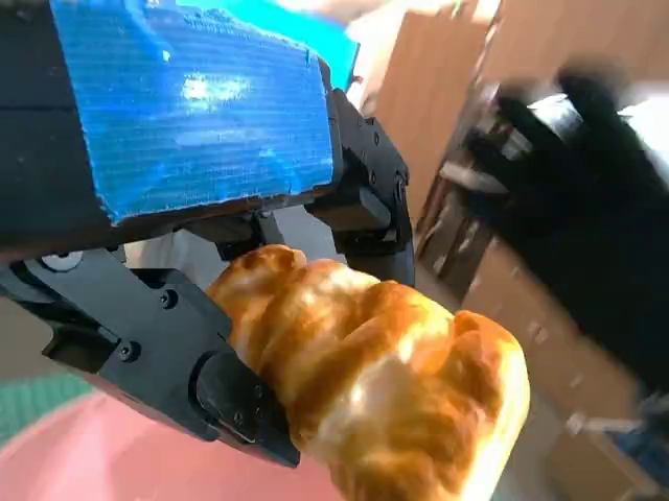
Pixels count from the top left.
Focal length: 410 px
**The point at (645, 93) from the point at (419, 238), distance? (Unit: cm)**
191.4

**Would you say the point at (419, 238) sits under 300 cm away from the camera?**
no

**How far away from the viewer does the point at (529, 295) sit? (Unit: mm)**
2429

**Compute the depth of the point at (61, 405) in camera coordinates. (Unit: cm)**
31.3

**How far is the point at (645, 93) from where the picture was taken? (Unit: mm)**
2040

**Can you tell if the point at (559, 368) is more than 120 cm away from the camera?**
yes

